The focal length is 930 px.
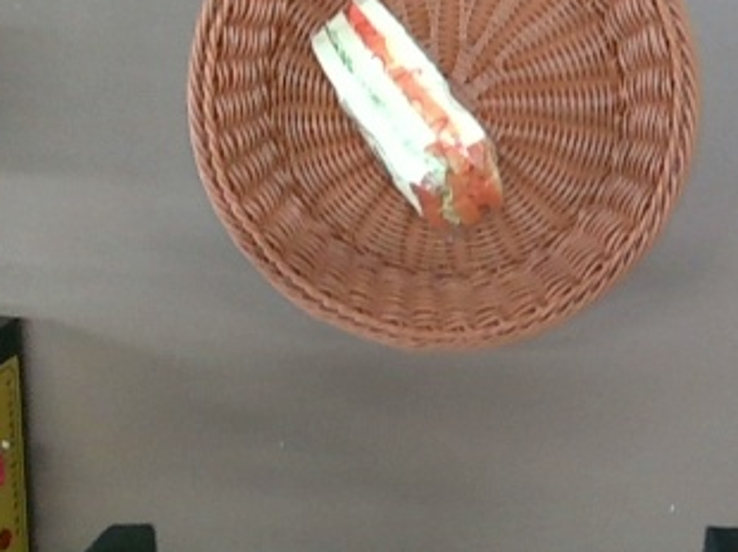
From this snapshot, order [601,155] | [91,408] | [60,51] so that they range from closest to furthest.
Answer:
[601,155] < [60,51] < [91,408]

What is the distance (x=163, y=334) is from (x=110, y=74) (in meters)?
0.172

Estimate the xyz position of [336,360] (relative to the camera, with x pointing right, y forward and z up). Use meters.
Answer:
(-0.020, 0.634, -0.057)

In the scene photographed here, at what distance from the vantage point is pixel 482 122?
565 mm

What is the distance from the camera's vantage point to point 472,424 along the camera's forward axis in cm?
63.2

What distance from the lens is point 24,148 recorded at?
62.6 centimetres

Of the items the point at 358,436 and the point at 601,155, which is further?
the point at 358,436

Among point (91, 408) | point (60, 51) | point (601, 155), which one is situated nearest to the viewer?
point (601, 155)

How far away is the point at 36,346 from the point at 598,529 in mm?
404

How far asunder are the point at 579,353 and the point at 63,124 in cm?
36.6

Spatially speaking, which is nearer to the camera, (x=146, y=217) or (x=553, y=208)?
(x=553, y=208)

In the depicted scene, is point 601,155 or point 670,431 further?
point 670,431

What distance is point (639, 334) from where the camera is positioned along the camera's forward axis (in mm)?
601

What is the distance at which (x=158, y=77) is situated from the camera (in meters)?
0.603

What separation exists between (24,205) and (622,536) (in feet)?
1.511

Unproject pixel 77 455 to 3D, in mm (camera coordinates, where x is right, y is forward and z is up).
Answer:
(-197, 675, -123)

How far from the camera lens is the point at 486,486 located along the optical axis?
0.642 meters

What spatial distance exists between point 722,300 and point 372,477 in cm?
26.8

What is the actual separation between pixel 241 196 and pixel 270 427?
17.5 cm

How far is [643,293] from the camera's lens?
1.949ft

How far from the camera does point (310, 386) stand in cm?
64.1

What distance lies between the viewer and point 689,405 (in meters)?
0.609

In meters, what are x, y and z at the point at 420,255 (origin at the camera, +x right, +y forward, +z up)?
(0.034, 0.593, 0.013)
